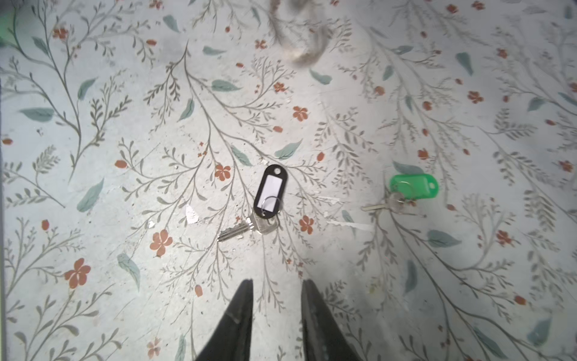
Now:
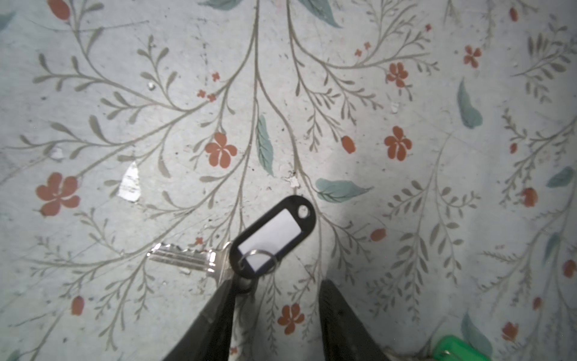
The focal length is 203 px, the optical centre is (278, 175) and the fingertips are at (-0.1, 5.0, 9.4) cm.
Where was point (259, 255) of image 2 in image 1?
[269, 200]
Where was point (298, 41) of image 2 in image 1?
[227, 105]
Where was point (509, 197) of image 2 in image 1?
[370, 97]
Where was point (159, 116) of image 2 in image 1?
[187, 176]
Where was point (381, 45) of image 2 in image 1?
[264, 81]
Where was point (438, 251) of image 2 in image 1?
[355, 144]
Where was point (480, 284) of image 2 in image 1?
[389, 143]
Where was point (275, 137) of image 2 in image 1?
[243, 149]
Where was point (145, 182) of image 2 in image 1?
[197, 209]
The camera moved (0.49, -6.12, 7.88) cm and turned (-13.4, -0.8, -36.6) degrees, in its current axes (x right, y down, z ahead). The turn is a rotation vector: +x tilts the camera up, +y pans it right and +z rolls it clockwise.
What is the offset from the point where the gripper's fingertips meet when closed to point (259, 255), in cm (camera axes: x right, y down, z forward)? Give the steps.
Same point in image 1: (269, 200)
Lens distortion: small
Corrected for the turn = (269, 200) rotated by (13.4, 0.8, 36.6) degrees = (273, 146)
Disparity in y = 146 - 255 = -109 px
Pixels from centre = 146 - 175 = -29 px
Depth = (focal length * move down - pixels from centre * move ahead) / disparity = (203 * (-6.12) - (-29) * 7.88) / (-109) = (-1242.36 - (-228.52)) / (-109) = -1013.84 / (-109) = 9.3 cm
Right of the camera ≈ -0.9 cm
Down from the camera ≈ 3.4 cm
From the fingertips = (right, down, depth) - fingertips = (-0.9, 3.4, 9.3) - (-0.1, 5.0, 9.4) = (-0.8, -1.6, -0.1) cm
Between the fingers? maybe
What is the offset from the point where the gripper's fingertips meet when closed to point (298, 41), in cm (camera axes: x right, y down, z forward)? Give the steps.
Same point in image 1: (227, 105)
Lens distortion: small, but non-square pixels can throw off triangulation
Estimated depth ≈ 10.5 cm
Right of the camera ≈ 1.1 cm
Down from the camera ≈ -6.5 cm
From the fingertips = (right, down, depth) - fingertips = (1.1, -6.5, 10.5) - (-0.1, 5.0, 9.4) = (1.2, -11.5, 1.1) cm
Between the fingers? no
